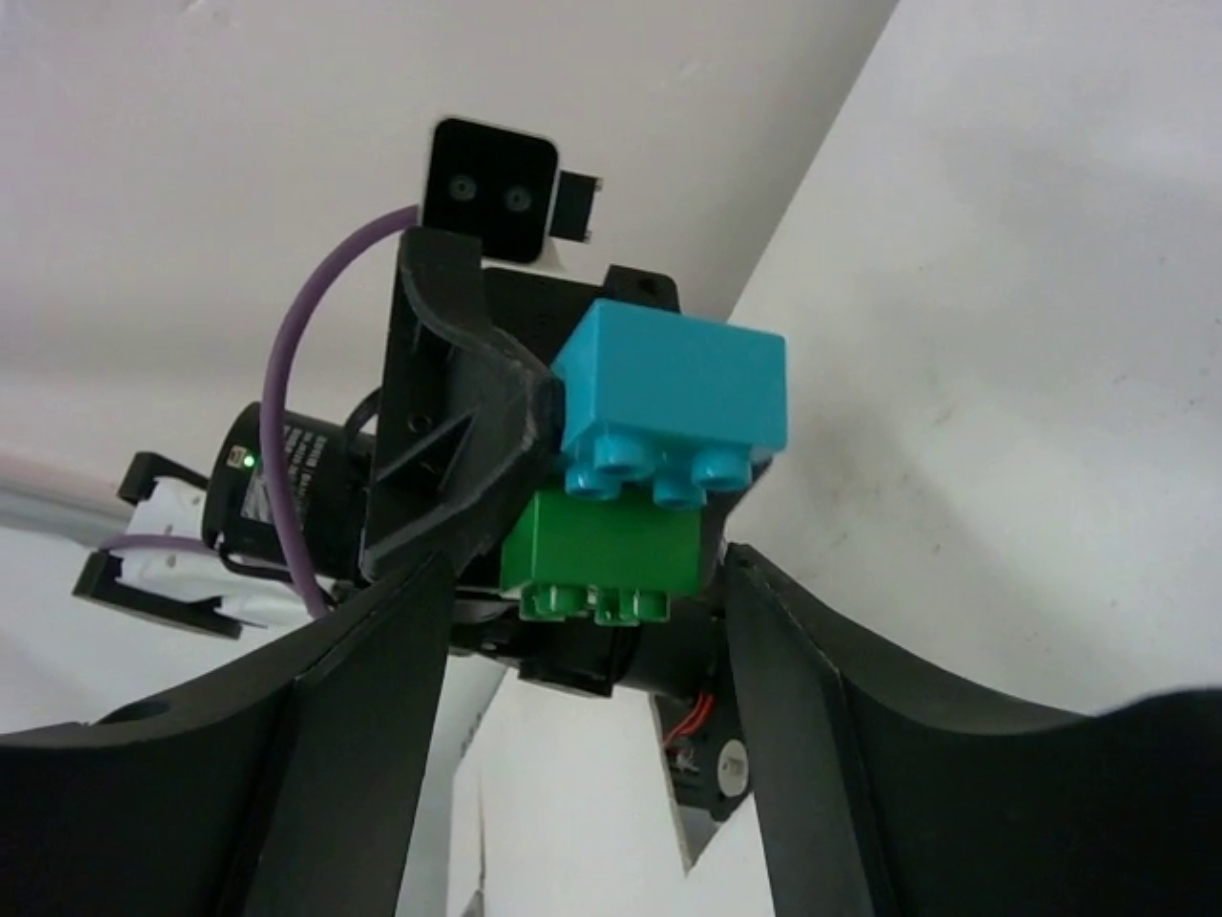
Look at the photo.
Measure the width of the small teal plastic brick from the image.
3.4cm

Which of these is closer to the viewer: the small teal plastic brick or the green lego?
the small teal plastic brick

